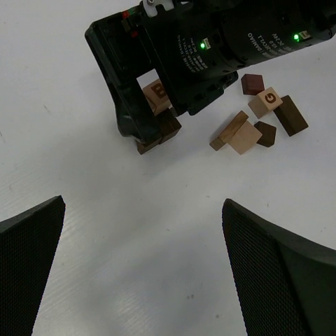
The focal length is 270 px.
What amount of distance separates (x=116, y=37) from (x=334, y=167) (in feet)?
1.279

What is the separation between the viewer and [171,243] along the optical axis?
1.123 feet

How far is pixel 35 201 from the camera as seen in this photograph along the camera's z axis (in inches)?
12.44

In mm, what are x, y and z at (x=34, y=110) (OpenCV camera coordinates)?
(-173, -74, 345)

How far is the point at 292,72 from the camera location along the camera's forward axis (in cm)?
47.3

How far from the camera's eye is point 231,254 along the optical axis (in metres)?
0.130

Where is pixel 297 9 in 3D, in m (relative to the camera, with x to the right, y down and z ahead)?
(0.067, -0.081, 0.144)

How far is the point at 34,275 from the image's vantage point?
110mm

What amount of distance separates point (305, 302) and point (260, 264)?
1.08 inches

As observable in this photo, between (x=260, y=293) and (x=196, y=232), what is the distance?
0.262m

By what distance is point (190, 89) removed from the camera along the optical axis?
0.234 meters

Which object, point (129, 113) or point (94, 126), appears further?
point (94, 126)

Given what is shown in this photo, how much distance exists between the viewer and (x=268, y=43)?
6.52 inches

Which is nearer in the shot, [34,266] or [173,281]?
[34,266]

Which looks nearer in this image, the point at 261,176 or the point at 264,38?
the point at 264,38

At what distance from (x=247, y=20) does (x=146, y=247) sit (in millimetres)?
261

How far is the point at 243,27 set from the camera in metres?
0.167
